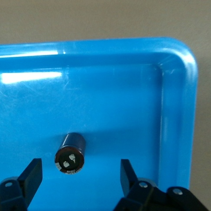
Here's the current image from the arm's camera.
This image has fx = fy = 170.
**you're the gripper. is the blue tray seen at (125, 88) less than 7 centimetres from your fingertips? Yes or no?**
no

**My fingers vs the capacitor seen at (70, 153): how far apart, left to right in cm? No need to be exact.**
left by 1 centimetre

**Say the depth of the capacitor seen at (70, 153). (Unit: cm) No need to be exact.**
16 centimetres

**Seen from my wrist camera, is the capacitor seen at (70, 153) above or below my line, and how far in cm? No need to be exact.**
up by 2 centimetres

